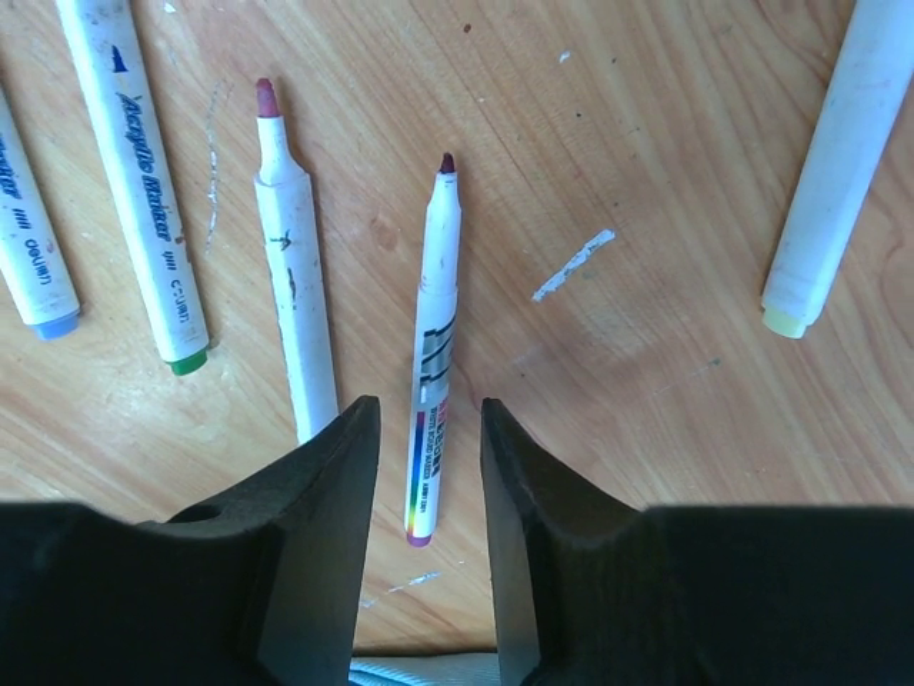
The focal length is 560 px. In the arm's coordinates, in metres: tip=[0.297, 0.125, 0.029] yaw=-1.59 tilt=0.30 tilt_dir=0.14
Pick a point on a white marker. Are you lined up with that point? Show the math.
White marker: pixel (100, 32)
Spot straight below the gripper: (430, 399)
Gap right in the picture ≈ -0.064 m
Gap up in the picture ≈ 0.089 m
Picture right, in the arm's axes = (cos(yaw), sin(yaw)) = (cos(-1.59), sin(-1.59)) = (-0.019, -1.000)
Picture up, in the arm's axes = (-sin(yaw), cos(yaw)) = (1.000, -0.019)
Move = gap right × picture right + gap up × picture up = -0.064 × (-0.019, -1.000) + 0.089 × (1.000, -0.019) = (0.090, 0.062) m
New position = tip + move = (0.297, 0.125) + (0.090, 0.062) = (0.387, 0.187) m
Length of the move = √(0.090² + 0.062²) = 0.109 m
Lined up (within 0.02 m)? 0.109 ≥ 0.02, so no
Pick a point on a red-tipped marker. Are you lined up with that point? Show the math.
Red-tipped marker: pixel (267, 107)
Spot straight below the gripper: (430, 399)
Gap right in the picture ≈ -0.033 m
Gap up in the picture ≈ 0.074 m
Picture right, in the arm's axes = (cos(yaw), sin(yaw)) = (cos(-1.59), sin(-1.59)) = (-0.019, -1.000)
Picture up, in the arm's axes = (-sin(yaw), cos(yaw)) = (1.000, -0.019)
Move = gap right × picture right + gap up × picture up = -0.033 × (-0.019, -1.000) + 0.074 × (1.000, -0.019) = (0.075, 0.032) m
New position = tip + move = (0.297, 0.125) + (0.075, 0.032) = (0.372, 0.157) m
Length of the move = √(0.075² + 0.032²) = 0.082 m
Lined up (within 0.02 m)? 0.082 ≥ 0.02, so no
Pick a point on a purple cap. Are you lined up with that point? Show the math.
Purple cap: pixel (52, 329)
Spot straight below the gripper: (430, 399)
Gap right in the picture ≈ -0.102 m
Gap up in the picture ≈ 0.018 m
Picture right, in the arm's axes = (cos(yaw), sin(yaw)) = (cos(-1.59), sin(-1.59)) = (-0.019, -1.000)
Picture up, in the arm's axes = (-sin(yaw), cos(yaw)) = (1.000, -0.019)
Move = gap right × picture right + gap up × picture up = -0.102 × (-0.019, -1.000) + 0.018 × (1.000, -0.019) = (0.020, 0.102) m
New position = tip + move = (0.297, 0.125) + (0.020, 0.102) = (0.317, 0.227) m
Length of the move = √(0.020² + 0.102²) = 0.104 m
Lined up (within 0.02 m)? 0.104 ≥ 0.02, so no
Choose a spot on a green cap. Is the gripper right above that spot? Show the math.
Green cap: pixel (786, 325)
Spot straight below the gripper: (430, 399)
Gap right in the picture ≈ 0.087 m
Gap up in the picture ≈ 0.028 m
Picture right, in the arm's axes = (cos(yaw), sin(yaw)) = (cos(-1.59), sin(-1.59)) = (-0.019, -1.000)
Picture up, in the arm's axes = (-sin(yaw), cos(yaw)) = (1.000, -0.019)
Move = gap right × picture right + gap up × picture up = 0.087 × (-0.019, -1.000) + 0.028 × (1.000, -0.019) = (0.026, -0.088) m
New position = tip + move = (0.297, 0.125) + (0.026, -0.088) = (0.323, 0.037) m
Length of the move = √(0.026² + (-0.088)²) = 0.092 m
Lined up (within 0.02 m)? 0.092 ≥ 0.02, so no
